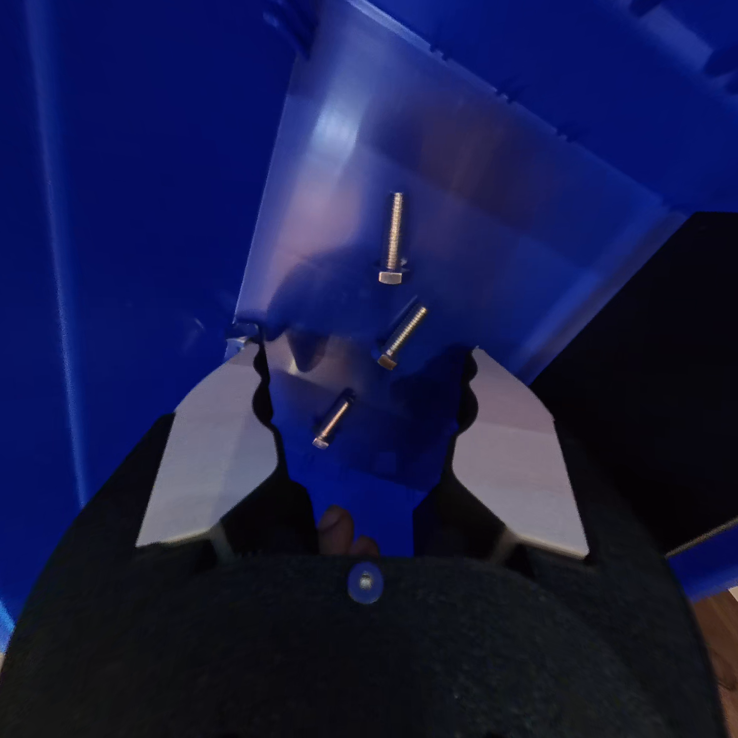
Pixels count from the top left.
Q: please estimate depth for the long bolt @ (393, 239)
Give it in cm. No need to be exact. Answer in JSON.
A: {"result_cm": 11}
Q: Calculate the distance from the long bolt @ (393, 239) to the blue bin @ (140, 200). Give it in cm. No need to be exact. Answer in JSON.
A: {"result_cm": 7}
Q: How far is the blue bin @ (140, 200) from where the picture was taken? Give it in cm. No need to be exact. Answer in JSON.
A: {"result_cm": 6}
Q: From where this photo was taken, how far away is the spot at (375, 341)? Give it in cm. No need to be exact. Answer in JSON.
A: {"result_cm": 14}
Q: What distance separates the spot at (122, 254) from the spot at (712, 266)? Give it in cm. No need to be exact. Answer in JSON.
A: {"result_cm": 15}
